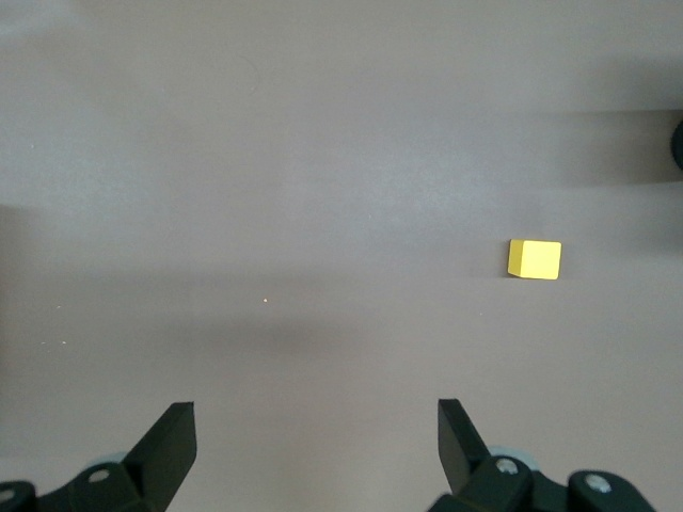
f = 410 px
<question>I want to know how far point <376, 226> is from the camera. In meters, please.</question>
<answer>Approx. 0.592 m.</answer>
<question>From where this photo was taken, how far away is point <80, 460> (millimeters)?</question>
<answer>Approx. 638 mm.</answer>
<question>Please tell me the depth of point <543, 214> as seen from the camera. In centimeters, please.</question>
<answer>Approx. 58.3 cm.</answer>
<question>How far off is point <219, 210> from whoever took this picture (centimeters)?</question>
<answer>Approx. 59.8 cm.</answer>
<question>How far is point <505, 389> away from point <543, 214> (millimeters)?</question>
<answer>Approx. 260 mm.</answer>
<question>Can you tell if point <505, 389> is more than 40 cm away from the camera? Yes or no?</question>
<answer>Yes.</answer>
